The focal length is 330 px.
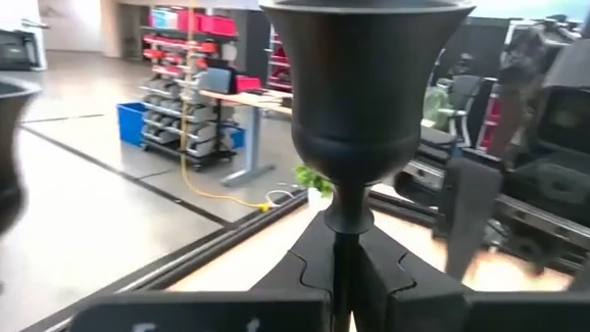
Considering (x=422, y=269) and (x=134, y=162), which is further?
(x=134, y=162)

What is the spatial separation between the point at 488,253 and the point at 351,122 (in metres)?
0.733

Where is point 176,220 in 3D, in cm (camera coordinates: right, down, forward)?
(-83.0, 38.0, 234.4)

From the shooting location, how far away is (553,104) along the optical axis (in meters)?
0.158

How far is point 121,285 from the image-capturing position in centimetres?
170.2

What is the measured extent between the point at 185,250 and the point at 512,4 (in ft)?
15.034

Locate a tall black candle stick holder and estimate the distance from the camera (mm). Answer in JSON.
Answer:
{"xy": [363, 77], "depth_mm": 63}

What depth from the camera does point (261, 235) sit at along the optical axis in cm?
66.0

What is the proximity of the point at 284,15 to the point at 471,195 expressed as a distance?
163 millimetres

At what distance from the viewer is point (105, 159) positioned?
127.24 inches

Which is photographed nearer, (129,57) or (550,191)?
(550,191)

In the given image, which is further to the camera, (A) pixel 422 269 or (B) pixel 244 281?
(B) pixel 244 281

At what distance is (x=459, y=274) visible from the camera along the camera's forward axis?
0.179 metres

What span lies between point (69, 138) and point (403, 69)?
4.371 m

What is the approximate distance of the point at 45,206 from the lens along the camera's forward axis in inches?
92.29

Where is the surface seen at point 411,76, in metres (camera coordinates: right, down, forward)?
(0.023, -0.018, 0.064)

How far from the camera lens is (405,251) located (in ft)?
0.243

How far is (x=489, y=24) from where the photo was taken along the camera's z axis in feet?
13.118
